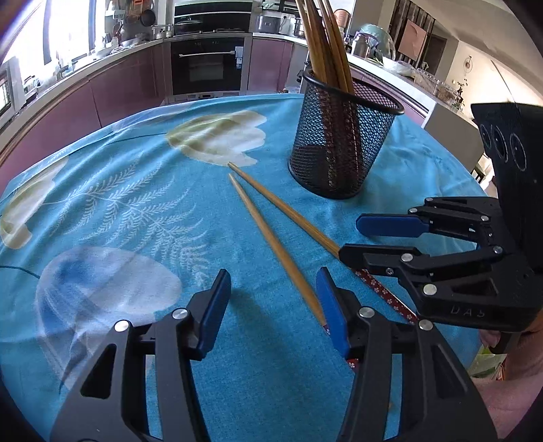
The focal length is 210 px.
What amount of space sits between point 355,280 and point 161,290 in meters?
0.14

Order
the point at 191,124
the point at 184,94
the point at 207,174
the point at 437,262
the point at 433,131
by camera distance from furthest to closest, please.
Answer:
the point at 184,94 → the point at 433,131 → the point at 191,124 → the point at 207,174 → the point at 437,262

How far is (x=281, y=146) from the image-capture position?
22.9cm

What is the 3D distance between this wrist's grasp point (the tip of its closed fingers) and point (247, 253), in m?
0.03

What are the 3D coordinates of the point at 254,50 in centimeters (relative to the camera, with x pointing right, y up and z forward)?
(-19.2, 170.9, 160.1)

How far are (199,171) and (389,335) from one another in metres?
0.19

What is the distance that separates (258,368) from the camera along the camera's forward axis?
97mm

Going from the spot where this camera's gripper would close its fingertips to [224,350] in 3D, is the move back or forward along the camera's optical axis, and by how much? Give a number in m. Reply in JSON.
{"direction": "back", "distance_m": 0.029}

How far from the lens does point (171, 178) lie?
177mm

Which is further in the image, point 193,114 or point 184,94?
point 184,94

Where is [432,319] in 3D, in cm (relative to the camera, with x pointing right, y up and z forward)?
(7.2, -4.5, 6.6)

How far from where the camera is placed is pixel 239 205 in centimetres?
16.8

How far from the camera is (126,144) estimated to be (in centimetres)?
19.8

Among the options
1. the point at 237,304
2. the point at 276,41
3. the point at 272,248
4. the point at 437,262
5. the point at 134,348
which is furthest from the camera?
the point at 276,41

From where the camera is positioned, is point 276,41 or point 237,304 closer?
point 237,304

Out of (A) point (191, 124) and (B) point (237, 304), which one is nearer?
(B) point (237, 304)

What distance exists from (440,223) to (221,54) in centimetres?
230.2

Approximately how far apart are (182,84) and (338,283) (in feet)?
7.92

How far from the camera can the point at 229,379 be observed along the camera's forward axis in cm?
9.1

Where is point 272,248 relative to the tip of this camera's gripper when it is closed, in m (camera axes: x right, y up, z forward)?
(-0.001, 0.015, 0.017)

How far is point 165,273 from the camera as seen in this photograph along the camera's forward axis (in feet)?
0.41

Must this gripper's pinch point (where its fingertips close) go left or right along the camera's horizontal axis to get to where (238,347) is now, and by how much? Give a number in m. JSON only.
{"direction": "left", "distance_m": 0.020}

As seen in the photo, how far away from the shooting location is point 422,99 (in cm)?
45.0

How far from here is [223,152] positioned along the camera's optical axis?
0.21 m

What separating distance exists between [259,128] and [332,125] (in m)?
0.13

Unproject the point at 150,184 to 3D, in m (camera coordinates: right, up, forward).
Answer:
(-0.114, 0.033, 0.168)

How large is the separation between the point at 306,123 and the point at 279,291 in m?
0.13
